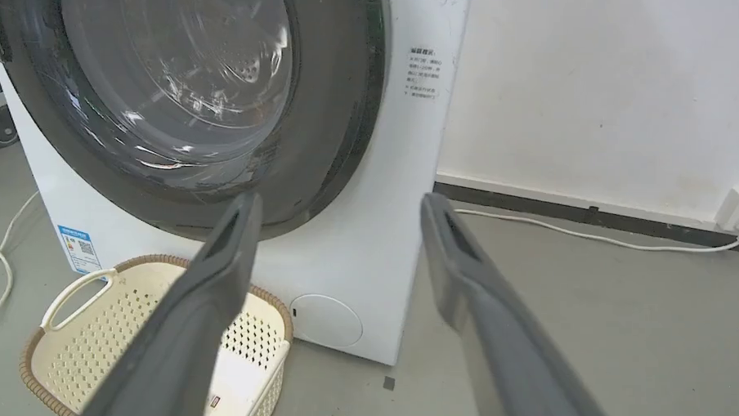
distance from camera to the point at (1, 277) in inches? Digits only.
27.9
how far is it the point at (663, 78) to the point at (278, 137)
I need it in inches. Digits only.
32.0
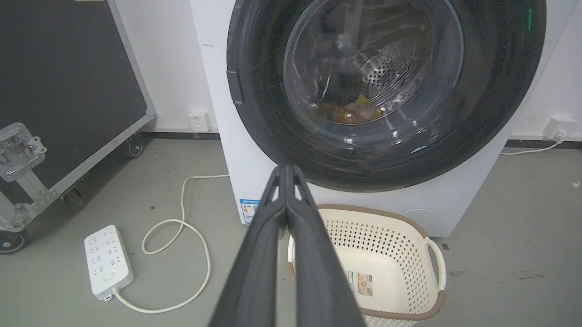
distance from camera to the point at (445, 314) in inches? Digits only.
19.5
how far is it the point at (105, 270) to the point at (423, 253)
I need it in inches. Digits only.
32.5
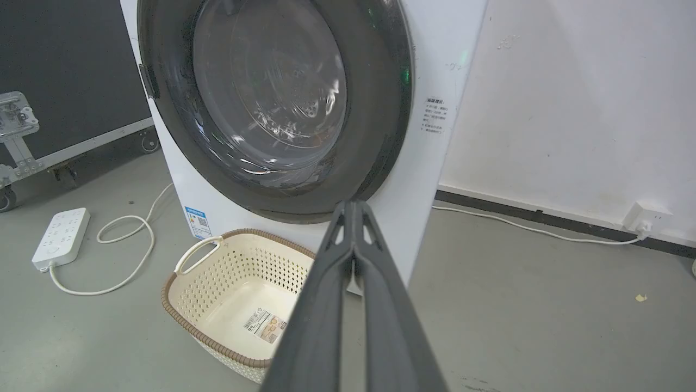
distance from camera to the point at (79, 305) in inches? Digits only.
23.8
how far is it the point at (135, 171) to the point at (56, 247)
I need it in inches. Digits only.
19.5
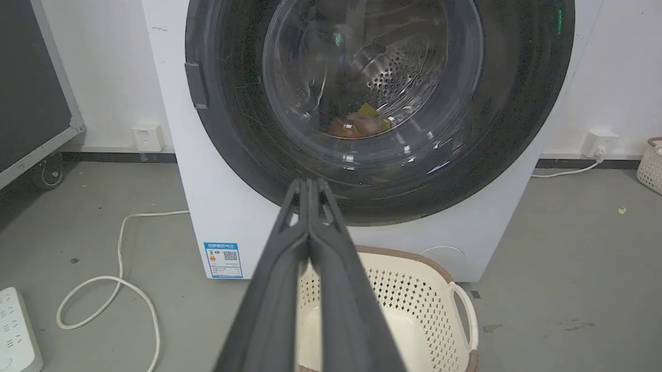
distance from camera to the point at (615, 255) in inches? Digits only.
31.8
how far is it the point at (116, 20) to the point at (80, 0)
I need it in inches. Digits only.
4.5
